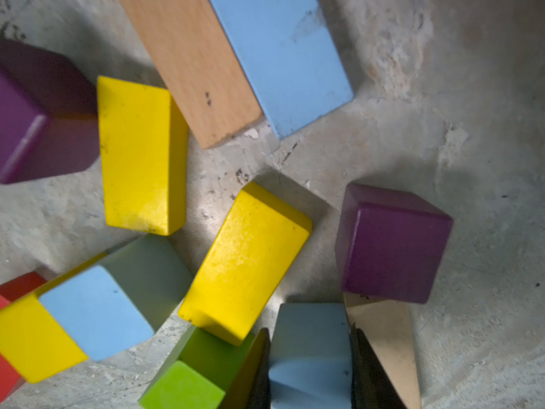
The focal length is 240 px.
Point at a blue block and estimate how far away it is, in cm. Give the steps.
Pixel: (277, 32)
Opposite edges: (243, 70), (327, 30)
Span in the image = √((327 - 243)² + (70 - 30)²) = 93 px
Actual span ≈ 2.8 cm
Distance from the camera = focal length · actual span / span in the image = 240 · 2.8 / 93 = 7.2 cm
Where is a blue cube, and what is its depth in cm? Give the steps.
Pixel: (111, 307)
Opposite edges: (99, 261), (146, 339)
Span in the image = √((146 - 99)² + (339 - 261)²) = 91 px
Actual span ≈ 3.0 cm
Distance from the camera = focal length · actual span / span in the image = 240 · 3.0 / 91 = 7.9 cm
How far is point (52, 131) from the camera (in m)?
0.069
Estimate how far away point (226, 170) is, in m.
0.097
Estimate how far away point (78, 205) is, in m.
0.103
